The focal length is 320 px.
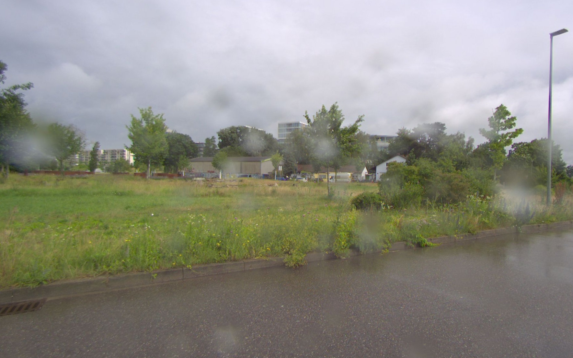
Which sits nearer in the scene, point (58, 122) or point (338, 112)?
point (338, 112)

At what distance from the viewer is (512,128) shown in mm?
17228

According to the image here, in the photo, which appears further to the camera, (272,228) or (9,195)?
(9,195)

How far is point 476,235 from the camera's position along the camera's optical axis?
9.16 metres

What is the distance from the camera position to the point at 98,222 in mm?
7567

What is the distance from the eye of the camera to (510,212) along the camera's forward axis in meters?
10.5

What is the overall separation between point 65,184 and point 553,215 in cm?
2272

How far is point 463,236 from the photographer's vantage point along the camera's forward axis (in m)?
8.71

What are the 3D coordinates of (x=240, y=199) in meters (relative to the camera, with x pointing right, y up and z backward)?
(-2.19, -0.95, -15.34)

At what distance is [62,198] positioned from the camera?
45.1 feet

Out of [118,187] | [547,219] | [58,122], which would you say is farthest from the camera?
[58,122]

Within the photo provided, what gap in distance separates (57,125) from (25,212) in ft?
148

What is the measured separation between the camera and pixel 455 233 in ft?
28.2

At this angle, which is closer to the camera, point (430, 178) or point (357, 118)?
point (430, 178)

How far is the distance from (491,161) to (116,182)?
21410 mm

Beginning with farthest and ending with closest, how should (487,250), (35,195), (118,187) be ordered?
(118,187)
(35,195)
(487,250)

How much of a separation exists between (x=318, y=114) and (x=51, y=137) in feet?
141

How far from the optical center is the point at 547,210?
12.9 metres

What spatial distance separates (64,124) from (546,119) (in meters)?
54.4

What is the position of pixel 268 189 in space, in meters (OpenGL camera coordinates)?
(-1.19, -0.67, -21.38)

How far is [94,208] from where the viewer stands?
35.1 ft

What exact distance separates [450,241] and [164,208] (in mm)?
9365

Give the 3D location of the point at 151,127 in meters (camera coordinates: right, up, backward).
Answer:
(-12.54, 4.59, -29.95)
